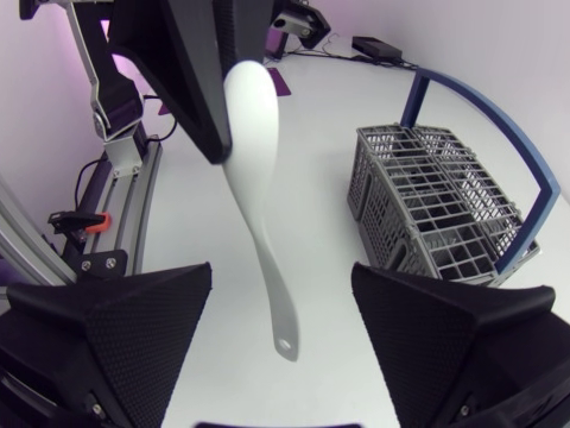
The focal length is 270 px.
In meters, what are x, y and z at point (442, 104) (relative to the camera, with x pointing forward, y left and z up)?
(0.654, -0.467, 0.319)

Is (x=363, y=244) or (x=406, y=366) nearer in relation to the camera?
(x=406, y=366)

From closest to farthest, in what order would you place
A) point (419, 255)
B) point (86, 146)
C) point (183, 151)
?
point (419, 255) → point (183, 151) → point (86, 146)

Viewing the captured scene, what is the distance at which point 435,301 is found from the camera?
0.060m

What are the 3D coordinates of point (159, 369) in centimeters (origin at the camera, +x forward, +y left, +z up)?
(6.8, 3.9, -4.9)

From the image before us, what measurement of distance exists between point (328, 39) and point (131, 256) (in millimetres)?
1323

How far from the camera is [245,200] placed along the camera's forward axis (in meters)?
0.080

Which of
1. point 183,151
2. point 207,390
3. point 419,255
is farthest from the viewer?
point 183,151

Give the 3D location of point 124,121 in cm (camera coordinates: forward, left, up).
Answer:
(36.4, 26.2, 14.6)

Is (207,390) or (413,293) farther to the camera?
(207,390)

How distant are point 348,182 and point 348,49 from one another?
0.910 meters

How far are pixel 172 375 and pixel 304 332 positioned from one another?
0.706 ft

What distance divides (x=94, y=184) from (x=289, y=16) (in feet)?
6.380

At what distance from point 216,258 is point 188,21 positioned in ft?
0.988

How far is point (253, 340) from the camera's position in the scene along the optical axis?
10.40 inches

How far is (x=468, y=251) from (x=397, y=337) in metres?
0.162

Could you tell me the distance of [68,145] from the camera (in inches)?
52.94

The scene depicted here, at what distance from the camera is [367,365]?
241mm

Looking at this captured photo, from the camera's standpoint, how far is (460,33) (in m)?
0.588

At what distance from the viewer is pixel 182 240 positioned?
35.3 cm

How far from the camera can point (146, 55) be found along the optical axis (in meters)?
0.086

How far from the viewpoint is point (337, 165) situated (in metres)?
0.453
